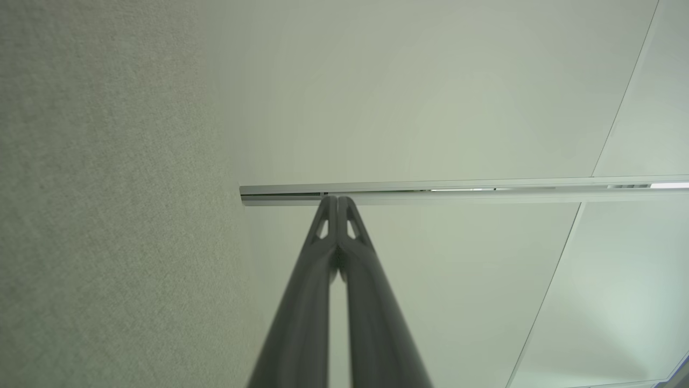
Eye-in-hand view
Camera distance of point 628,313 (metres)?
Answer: 0.961 metres, roughly.
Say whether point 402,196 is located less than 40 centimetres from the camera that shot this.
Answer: No
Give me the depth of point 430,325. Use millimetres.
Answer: Somewhere near 986 millimetres.
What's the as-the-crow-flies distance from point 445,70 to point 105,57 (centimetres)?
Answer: ~62.7 centimetres
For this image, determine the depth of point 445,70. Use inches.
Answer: It's 24.4 inches away.
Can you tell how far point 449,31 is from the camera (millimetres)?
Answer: Maybe 586 millimetres.
